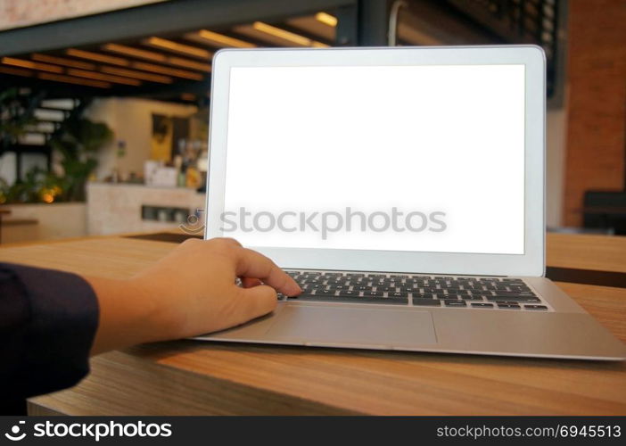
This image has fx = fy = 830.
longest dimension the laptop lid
~31.2 cm.
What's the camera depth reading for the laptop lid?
~77.9 cm.
